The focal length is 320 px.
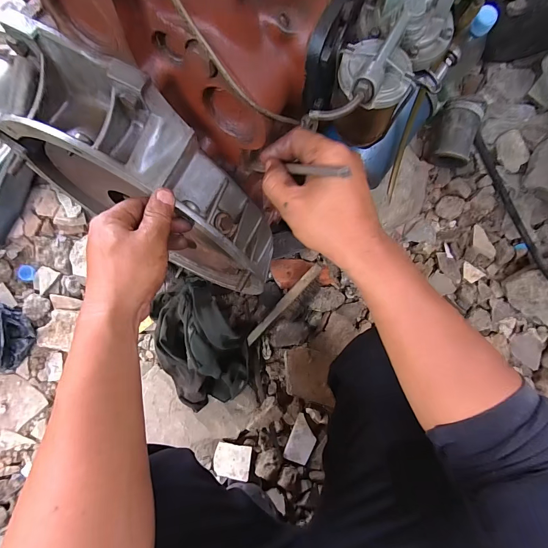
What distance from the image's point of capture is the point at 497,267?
689 mm

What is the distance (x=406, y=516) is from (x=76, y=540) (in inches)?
11.03

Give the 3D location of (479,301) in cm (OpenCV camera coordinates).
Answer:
(44.5, 6.3, 68.2)

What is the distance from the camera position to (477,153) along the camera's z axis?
2.371 ft

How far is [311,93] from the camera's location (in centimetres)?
32.6

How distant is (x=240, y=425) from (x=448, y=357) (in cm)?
51.3

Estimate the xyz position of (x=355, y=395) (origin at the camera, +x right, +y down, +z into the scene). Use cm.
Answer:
(9.8, 14.8, 37.1)

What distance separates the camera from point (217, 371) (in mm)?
593

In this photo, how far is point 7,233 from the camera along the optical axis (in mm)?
730

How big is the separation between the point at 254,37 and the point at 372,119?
0.11 metres

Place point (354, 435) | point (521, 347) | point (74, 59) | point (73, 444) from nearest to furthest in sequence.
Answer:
point (73, 444) → point (74, 59) → point (354, 435) → point (521, 347)

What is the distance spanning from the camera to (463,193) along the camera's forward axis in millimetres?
721

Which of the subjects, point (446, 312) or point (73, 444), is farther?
point (446, 312)

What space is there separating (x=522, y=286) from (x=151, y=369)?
0.78 metres

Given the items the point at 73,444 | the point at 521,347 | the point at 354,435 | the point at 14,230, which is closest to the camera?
the point at 73,444

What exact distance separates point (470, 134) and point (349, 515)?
713mm

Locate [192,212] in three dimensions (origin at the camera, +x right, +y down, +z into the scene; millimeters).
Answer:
(-78, -56, 322)

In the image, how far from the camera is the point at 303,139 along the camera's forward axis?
0.26m

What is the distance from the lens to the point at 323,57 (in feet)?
0.95

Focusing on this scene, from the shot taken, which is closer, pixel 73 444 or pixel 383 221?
pixel 73 444

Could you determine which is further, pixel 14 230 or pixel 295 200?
pixel 14 230

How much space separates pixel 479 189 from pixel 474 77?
23.8 centimetres

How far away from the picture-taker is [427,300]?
0.24 m
